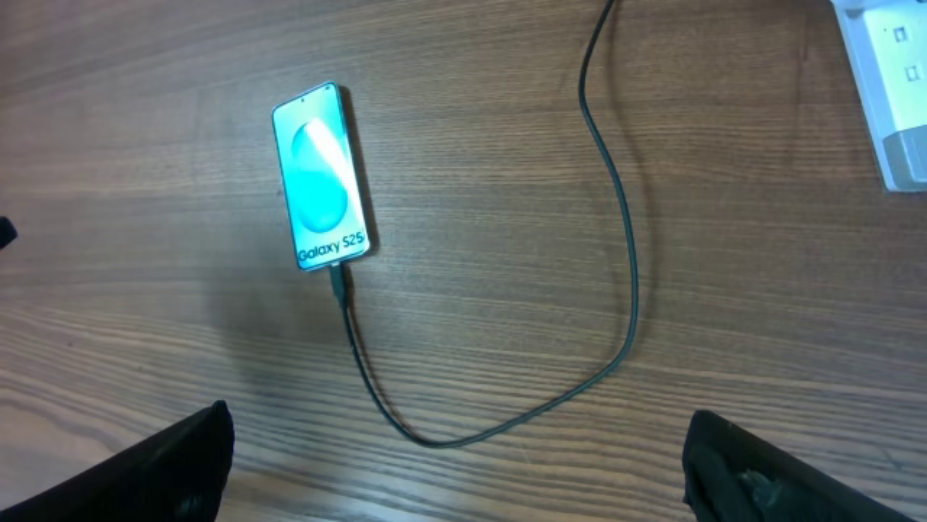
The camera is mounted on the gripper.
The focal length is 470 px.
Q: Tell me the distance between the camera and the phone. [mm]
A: 385 mm
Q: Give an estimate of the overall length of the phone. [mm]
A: 143 mm
